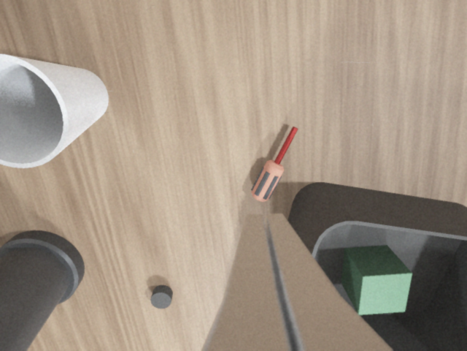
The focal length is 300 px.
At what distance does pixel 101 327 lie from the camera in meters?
0.38

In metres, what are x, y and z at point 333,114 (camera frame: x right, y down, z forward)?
(0.098, -0.060, 0.299)

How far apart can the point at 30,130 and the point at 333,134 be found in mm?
267

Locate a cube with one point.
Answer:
[375,279]

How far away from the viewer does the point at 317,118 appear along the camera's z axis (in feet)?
0.98

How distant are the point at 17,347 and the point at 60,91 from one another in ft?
0.69

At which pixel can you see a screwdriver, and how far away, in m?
(271, 173), 0.297 m

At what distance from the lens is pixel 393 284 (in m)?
0.31

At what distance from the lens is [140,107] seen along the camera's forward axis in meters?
0.29

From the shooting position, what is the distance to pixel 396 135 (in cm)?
30.9

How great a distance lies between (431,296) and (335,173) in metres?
0.22

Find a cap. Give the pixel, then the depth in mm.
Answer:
[161, 297], 354 mm

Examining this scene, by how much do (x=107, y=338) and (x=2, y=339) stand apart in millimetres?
178

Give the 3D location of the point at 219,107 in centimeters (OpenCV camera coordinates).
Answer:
(-1.4, -6.5, 29.2)

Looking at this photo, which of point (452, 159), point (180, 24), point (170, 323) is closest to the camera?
point (180, 24)

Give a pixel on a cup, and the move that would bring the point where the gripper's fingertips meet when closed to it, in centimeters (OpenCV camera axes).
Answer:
(41, 110), offset (-17.3, -7.5, 14.5)

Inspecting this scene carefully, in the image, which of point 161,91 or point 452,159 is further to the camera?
point 452,159

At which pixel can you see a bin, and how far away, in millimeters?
(422, 254), 358 millimeters

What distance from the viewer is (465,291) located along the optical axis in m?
0.34

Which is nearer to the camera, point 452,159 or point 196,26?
point 196,26

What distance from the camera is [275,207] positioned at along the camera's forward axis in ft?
1.09

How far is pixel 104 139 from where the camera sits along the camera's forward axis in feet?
0.98
